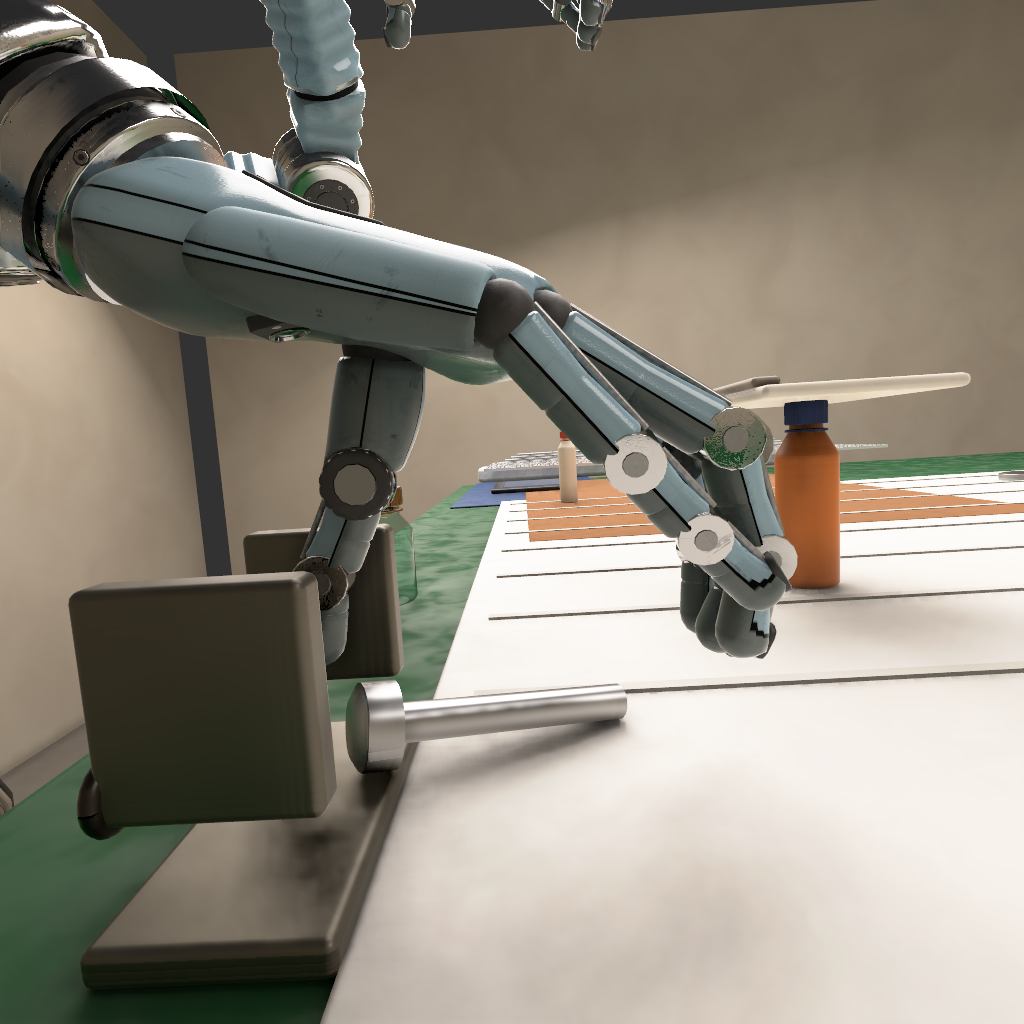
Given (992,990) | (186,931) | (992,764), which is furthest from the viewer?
(992,764)

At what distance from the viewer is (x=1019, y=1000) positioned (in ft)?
0.401

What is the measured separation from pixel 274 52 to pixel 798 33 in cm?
223.8

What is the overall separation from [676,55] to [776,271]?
3.299ft

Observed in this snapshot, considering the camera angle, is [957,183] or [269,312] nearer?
[269,312]

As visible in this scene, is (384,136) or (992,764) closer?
(992,764)

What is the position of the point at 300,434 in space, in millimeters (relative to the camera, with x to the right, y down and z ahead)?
(-971, -356, 2862)

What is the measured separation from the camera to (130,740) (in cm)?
14.4

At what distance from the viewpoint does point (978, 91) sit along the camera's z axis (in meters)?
2.658

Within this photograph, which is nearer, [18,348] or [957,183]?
[18,348]

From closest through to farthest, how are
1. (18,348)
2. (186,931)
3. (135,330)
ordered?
(186,931)
(18,348)
(135,330)

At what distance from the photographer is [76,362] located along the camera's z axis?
7.070ft

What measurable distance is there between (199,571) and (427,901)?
307.2cm

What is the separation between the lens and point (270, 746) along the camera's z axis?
0.144 meters

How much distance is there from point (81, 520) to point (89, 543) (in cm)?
8.7

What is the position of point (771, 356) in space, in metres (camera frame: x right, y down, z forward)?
(1.162, -0.696, 2.791)

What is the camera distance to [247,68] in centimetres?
269.4

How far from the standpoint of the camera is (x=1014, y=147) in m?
2.680

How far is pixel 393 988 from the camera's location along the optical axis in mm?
134

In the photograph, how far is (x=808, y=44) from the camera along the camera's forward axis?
2.649 m

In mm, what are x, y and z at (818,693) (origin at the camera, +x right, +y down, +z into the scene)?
(132, 78, 268)

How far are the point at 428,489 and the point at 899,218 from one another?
7.844 feet

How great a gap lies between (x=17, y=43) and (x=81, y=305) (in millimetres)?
2550
